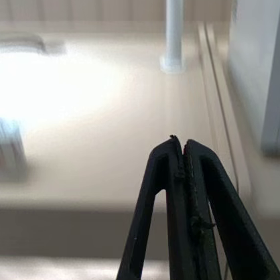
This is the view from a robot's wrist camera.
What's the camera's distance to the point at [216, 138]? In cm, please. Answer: 58.3
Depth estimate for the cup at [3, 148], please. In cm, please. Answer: 53.9
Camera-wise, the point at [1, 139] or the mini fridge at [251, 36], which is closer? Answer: point at [1, 139]
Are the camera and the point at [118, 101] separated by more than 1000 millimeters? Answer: No.
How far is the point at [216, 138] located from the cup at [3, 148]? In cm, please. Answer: 27.4
